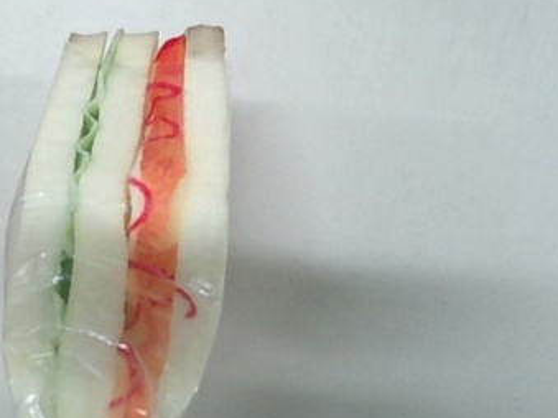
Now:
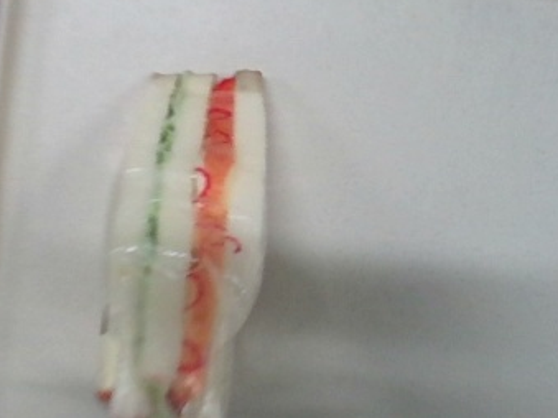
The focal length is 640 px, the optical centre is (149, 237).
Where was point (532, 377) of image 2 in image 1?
[475, 365]
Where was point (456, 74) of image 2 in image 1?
[398, 56]
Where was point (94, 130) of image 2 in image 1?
[26, 112]
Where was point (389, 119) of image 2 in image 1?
[331, 101]
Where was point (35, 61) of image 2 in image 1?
out of view
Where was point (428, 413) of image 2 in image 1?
[373, 404]
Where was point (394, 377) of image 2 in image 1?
[338, 368]
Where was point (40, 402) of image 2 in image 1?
out of view
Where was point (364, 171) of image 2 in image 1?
[306, 156]
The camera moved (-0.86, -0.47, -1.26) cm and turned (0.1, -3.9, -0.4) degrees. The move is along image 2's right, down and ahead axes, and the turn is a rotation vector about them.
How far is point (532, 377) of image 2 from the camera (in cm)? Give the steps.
Match in image 1: (475, 365)
Lens distortion: small
With the camera's turn undone = (475, 365) rotated by (-0.1, 3.9, 0.4) degrees = (531, 374)
Disparity in y = 374 - 377 = -3 px, too small to triangulate
Estimated depth: about 27.1 cm
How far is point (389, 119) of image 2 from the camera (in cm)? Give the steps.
Match in image 1: (331, 101)
Lens distortion: small
With the camera's turn undone = (331, 101) rotated by (-0.1, 3.9, 0.4) degrees = (380, 101)
Disparity in y = 101 - 119 = -18 px
Pixels from centre = 101 - 237 = -136 px
Depth = (focal length * move down - pixels from centre * move ahead) / disparity = (640 * (-0.47) - (-136) * (-1.26)) / (-18) = (-300.8 - 171.36) / (-18) = -472.16 / (-18) = 26.2 cm
